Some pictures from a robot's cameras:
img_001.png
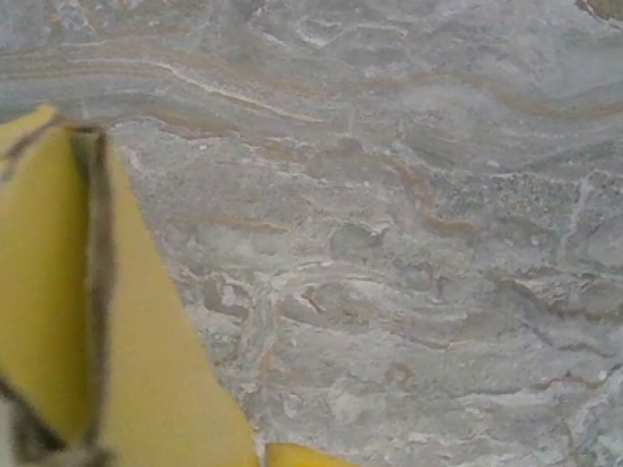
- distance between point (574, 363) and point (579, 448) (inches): 1.9
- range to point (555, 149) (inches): 15.7
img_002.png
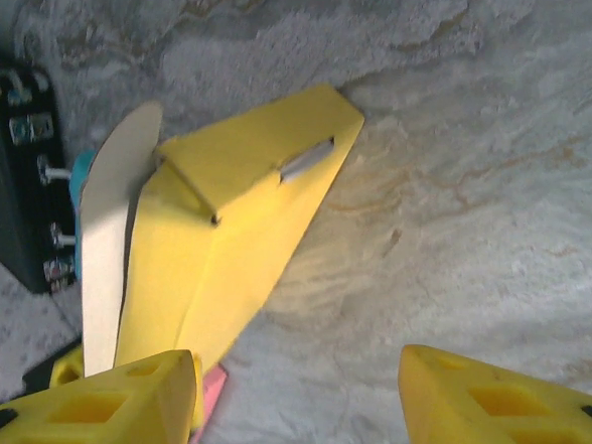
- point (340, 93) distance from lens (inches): 9.0
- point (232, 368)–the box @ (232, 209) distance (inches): 13.2
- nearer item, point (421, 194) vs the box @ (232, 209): box @ (232, 209)
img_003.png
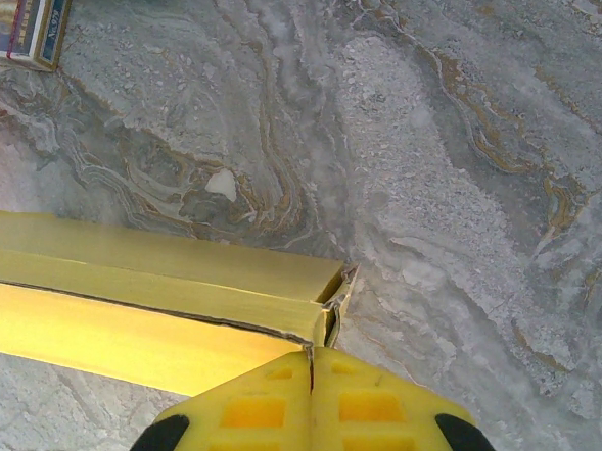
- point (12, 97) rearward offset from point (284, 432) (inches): 8.7
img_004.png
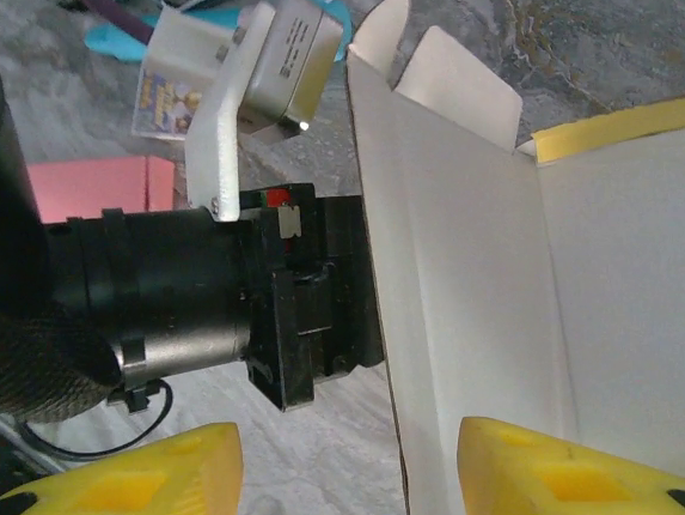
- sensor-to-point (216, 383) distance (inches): 14.3
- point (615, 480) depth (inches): 2.6
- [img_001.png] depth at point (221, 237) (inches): 13.6
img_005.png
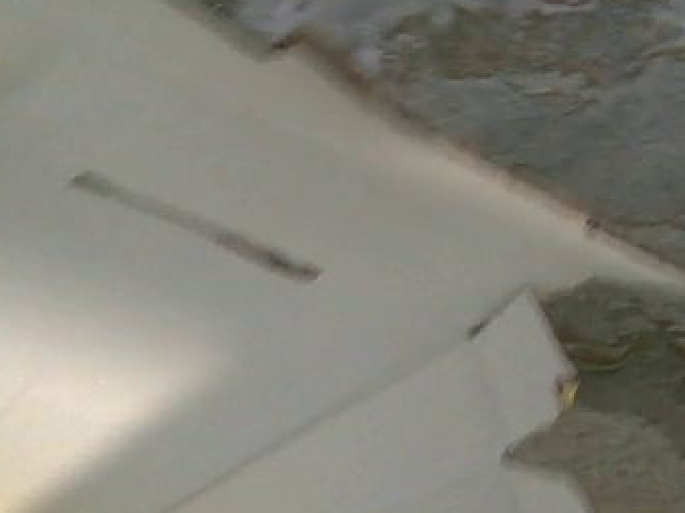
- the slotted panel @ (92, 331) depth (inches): 6.7
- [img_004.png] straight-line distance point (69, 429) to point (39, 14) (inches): 15.4
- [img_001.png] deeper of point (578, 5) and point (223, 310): point (578, 5)
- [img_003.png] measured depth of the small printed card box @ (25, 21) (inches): 10.3
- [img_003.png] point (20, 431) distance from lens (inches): 10.6
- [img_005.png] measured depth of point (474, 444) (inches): 6.8
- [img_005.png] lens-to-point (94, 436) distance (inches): 8.4
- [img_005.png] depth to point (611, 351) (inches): 10.9
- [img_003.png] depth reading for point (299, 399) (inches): 2.7
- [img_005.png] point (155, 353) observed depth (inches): 7.0
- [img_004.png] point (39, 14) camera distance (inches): 17.6
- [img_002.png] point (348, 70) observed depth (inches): 8.7
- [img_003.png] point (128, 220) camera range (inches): 10.4
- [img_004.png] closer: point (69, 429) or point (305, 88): point (305, 88)
